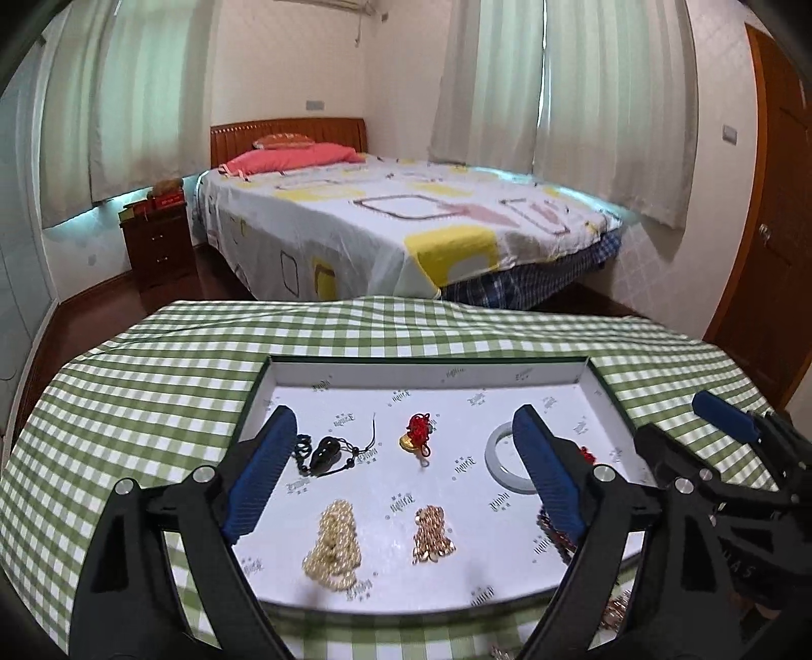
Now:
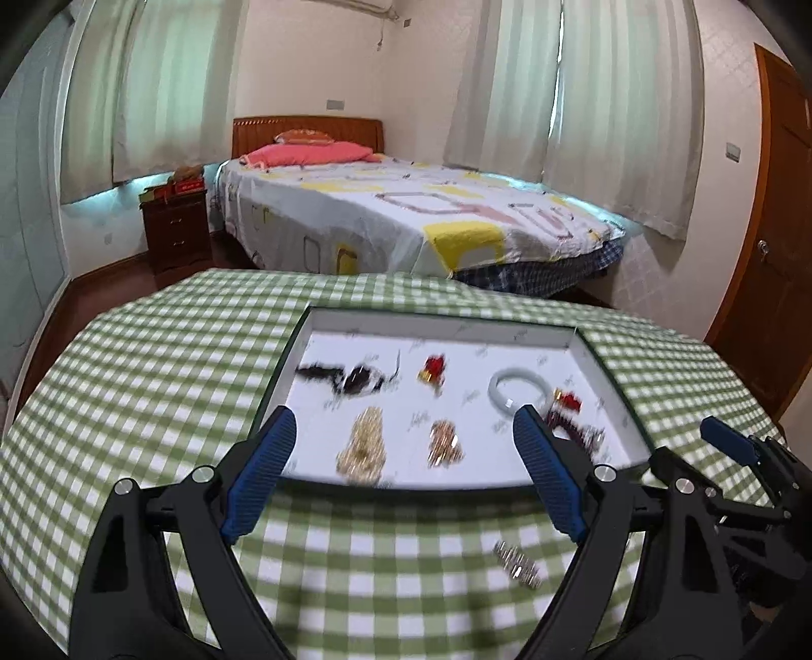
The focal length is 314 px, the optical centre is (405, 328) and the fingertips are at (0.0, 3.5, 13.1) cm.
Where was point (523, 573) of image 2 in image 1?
out of view
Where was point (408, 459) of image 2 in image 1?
[388, 555]
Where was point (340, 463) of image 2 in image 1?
[308, 568]
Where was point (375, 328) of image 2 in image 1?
[348, 379]
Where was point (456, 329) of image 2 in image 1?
[446, 373]
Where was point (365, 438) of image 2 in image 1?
[334, 541]
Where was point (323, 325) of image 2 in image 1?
[287, 378]
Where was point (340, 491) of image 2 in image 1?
[307, 609]
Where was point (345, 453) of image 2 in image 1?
[312, 556]
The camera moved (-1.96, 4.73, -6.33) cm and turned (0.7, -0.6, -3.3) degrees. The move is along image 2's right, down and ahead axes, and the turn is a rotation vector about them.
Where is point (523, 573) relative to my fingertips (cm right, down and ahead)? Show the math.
Match in image 1: out of view, so can't triangulate
Depth by eye ≈ 14.4 cm
Right of the camera ≈ 7.6 cm
Down from the camera ≈ 15.7 cm
Offset = (right, down, depth) - fingertips = (7.6, 15.7, 14.4) - (0.0, 3.5, 13.1) = (7.6, 12.2, 1.3) cm
If I closed now, would that point be between the fingertips? no
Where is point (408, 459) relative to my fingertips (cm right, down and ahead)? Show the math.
Match in image 1: (388, 555)
Lens distortion: too large to triangulate
Depth by eye ≈ 22.2 cm
Right of the camera ≈ 0.2 cm
Down from the camera ≈ 9.9 cm
Offset = (right, down, depth) - fingertips = (0.2, 9.9, 22.2) - (0.0, 3.5, 13.1) = (0.2, 6.4, 9.1) cm
If I closed now, would that point be between the fingertips? no
